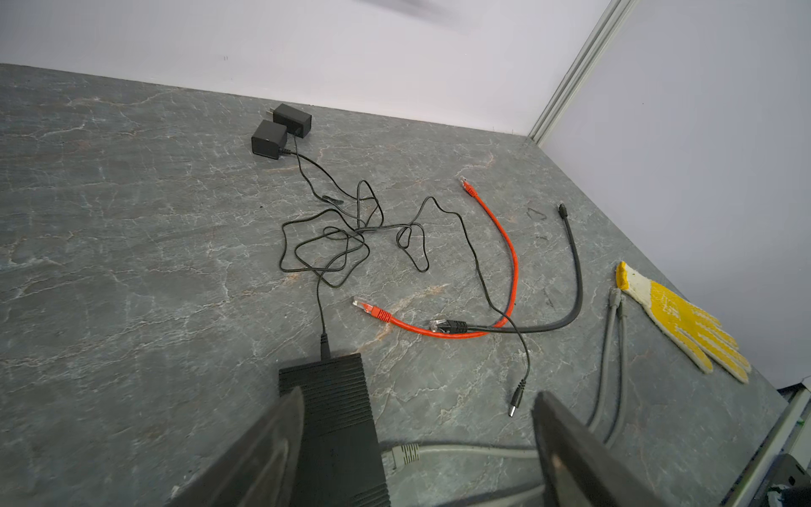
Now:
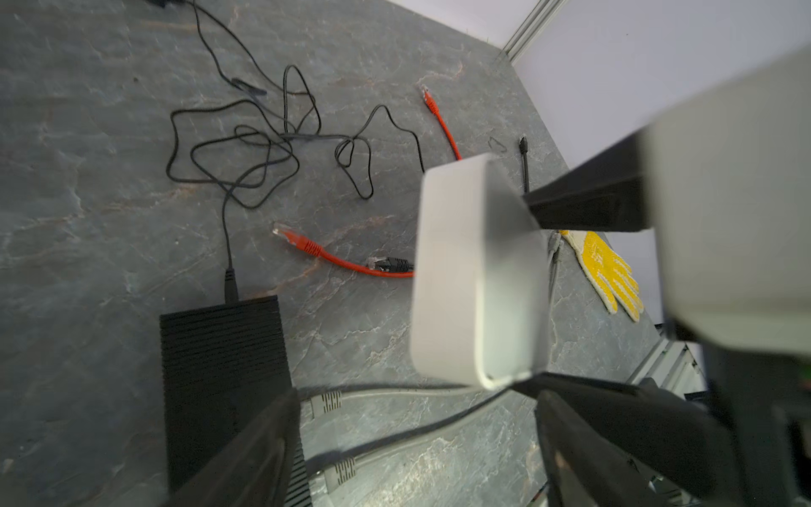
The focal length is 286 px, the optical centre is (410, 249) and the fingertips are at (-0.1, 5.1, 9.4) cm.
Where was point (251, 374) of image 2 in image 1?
[343, 421]
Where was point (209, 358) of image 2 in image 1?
[312, 405]
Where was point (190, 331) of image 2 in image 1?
[299, 382]
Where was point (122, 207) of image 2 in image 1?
[251, 293]
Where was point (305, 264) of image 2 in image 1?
[378, 330]
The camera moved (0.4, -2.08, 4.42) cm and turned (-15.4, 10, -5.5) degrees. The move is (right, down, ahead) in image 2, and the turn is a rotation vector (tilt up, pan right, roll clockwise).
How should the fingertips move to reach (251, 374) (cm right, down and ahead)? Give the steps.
Match in image 1: (343, 421)
Lens distortion: small, but non-square pixels can throw off triangulation
Estimated depth ≈ 18.1 cm
Right of the camera ≈ -10.1 cm
Down from the camera ≈ 7.4 cm
From the fingertips = (right, down, depth) - fingertips = (-10.1, 7.4, 18.1) - (-0.1, 5.1, 9.4) = (-10.0, 2.3, 8.7) cm
Would closing now pinch that exact spot? no
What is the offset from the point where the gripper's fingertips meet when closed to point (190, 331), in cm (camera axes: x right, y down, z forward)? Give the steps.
Match in image 1: (299, 382)
Lens distortion: small
With the camera's turn undone = (299, 382) rotated by (15.4, -10, 5.5) degrees = (240, 291)
Shift in x = 240 - 190 = 50 px
Pixels from centre = 240 - 410 = -170 px
Depth = (focal length · move right - pixels from centre · move ahead) / shift = (286 · 0.4 - (-170) · 4.42) / 50 = (114.4 - (-751.4)) / 50 = 865.8 / 50 = 17.3 cm
Right of the camera ≈ -13.4 cm
Down from the camera ≈ 4.6 cm
From the fingertips = (right, down, depth) - fingertips = (-13.4, 4.6, 17.3) - (-0.1, 5.1, 9.4) = (-13.3, -0.5, 7.9) cm
Would closing now pinch that exact spot? no
